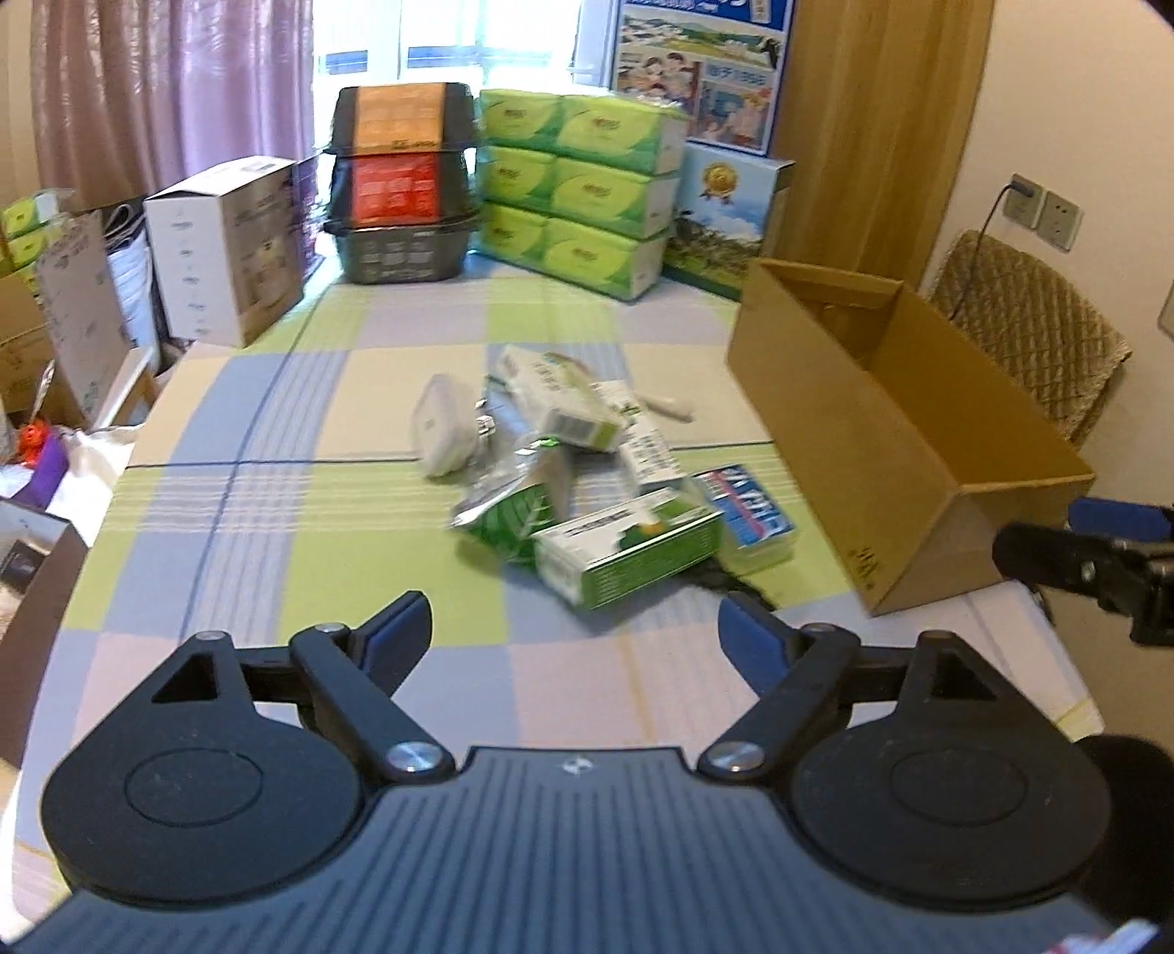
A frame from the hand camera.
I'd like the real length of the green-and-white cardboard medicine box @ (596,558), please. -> It's about 12.0 cm long.
